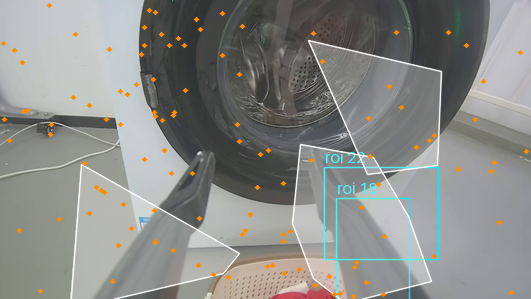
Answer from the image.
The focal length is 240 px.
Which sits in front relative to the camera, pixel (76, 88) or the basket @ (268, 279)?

The basket @ (268, 279).

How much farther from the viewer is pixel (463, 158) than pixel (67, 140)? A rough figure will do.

Approx. 27 centimeters.

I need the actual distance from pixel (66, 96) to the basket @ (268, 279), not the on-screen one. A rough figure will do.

Approx. 103 centimeters.

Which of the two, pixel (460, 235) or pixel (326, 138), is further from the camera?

Pixel (460, 235).

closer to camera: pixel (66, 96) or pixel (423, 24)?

Pixel (423, 24).

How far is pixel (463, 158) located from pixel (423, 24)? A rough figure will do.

Approx. 118 centimeters.

